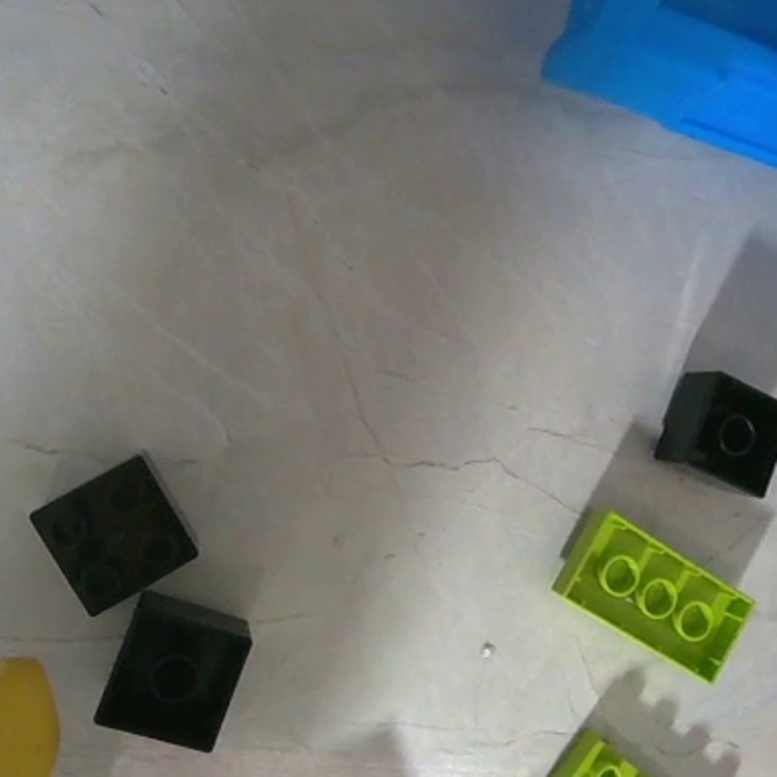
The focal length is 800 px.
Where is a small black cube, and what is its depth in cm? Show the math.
Pixel: (727, 429)
Edges: (708, 473), (742, 384)
Apparent size = sqrt((742 - 708)**2 + (473 - 384)**2) = 95 px
True size ~ 3.0 cm
Distance from the camera = focal length * true size / apparent size = 800 * 3.0 / 95 = 25.3 cm
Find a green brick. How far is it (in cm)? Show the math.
Pixel: (623, 575)
Edges: (629, 636), (677, 553)
Apparent size = sqrt((677 - 629)**2 + (636 - 553)**2) = 96 px
True size ~ 3.1 cm
Distance from the camera = focal length * true size / apparent size = 800 * 3.1 / 96 = 25.8 cm
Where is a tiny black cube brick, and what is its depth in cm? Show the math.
Pixel: (181, 656)
Edges: (151, 738), (201, 607)
Apparent size = sqrt((201 - 151)**2 + (738 - 607)**2) = 140 px
True size ~ 3.5 cm
Distance from the camera = focal length * true size / apparent size = 800 * 3.5 / 140 = 20.0 cm
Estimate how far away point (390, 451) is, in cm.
24.5
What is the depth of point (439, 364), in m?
0.25
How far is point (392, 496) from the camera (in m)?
0.24
